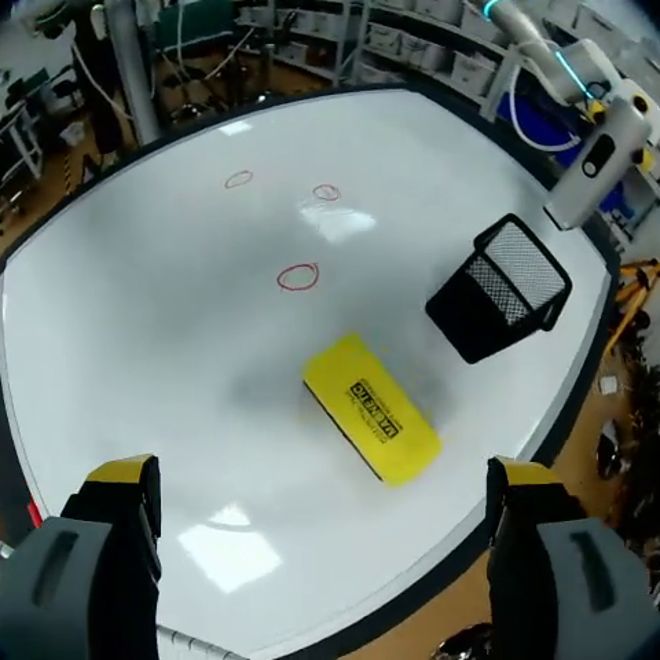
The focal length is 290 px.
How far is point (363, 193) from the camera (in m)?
0.30
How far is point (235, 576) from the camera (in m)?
0.16
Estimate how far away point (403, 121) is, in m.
0.39
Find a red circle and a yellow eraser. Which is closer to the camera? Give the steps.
Red circle: at (311, 267), depth ≈ 25.6 cm
Yellow eraser: at (345, 377), depth ≈ 19.8 cm
Compare the depths: 19.8 < 25.6
Closer: yellow eraser
